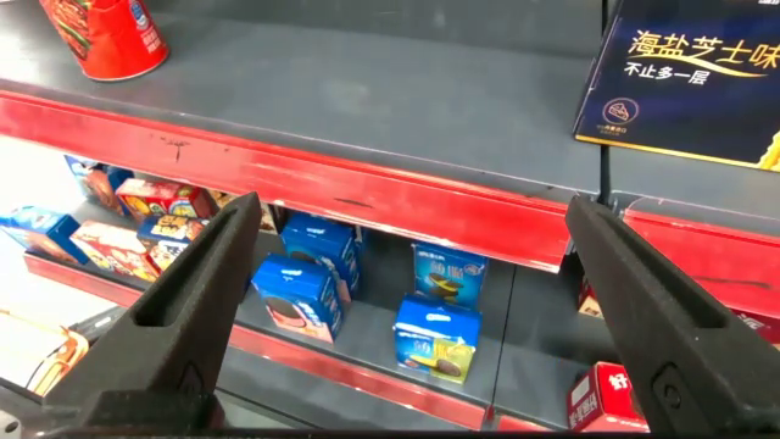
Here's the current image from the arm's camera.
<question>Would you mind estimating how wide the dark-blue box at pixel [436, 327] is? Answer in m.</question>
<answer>0.105 m</answer>
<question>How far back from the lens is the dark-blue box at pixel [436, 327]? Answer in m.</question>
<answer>0.499 m</answer>
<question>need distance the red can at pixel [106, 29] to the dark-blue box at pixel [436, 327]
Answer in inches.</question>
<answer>17.2 in</answer>
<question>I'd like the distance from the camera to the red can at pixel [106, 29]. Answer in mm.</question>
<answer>282 mm</answer>
